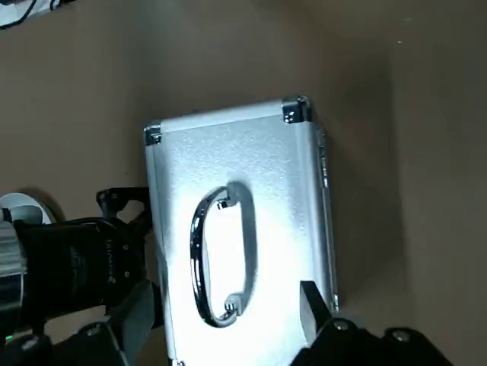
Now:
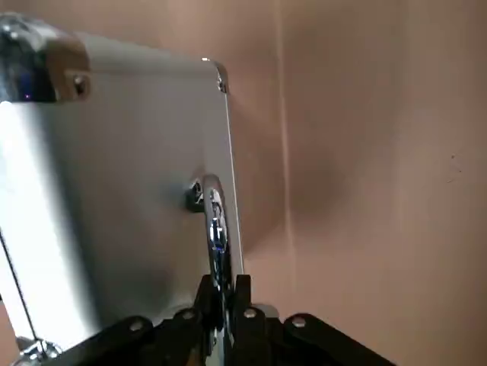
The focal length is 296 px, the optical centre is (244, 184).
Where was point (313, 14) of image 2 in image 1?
[413, 64]
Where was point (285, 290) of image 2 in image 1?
hidden
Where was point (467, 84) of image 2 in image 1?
out of view
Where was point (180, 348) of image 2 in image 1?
on the gripper
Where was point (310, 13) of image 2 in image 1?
[410, 63]
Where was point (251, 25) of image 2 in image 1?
[354, 77]
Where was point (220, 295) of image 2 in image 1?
on the gripper
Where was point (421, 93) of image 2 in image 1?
out of view
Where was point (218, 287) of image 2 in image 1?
on the gripper
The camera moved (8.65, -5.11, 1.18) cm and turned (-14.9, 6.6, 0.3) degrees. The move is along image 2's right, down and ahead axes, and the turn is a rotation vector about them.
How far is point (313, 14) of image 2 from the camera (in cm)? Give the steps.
Same point in image 1: (413, 64)
Lens distortion: small
With the camera's turn undone = (413, 64) rotated by (14.9, -6.6, -0.3) degrees = (391, -28)
Disparity in x = 391 - 313 = 78 px
Pixels from centre = 391 - 244 = 147 px
Depth = (focal length * move right - pixels from centre * move ahead) / disparity = (296 * 8.65 - 147 * 1.18) / 78 = (2560.4 - 173.46) / 78 = 2386.94 / 78 = 30.6 cm
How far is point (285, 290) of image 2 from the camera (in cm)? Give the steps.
Same point in image 1: hidden, so can't triangulate
Depth ~ 40.6 cm
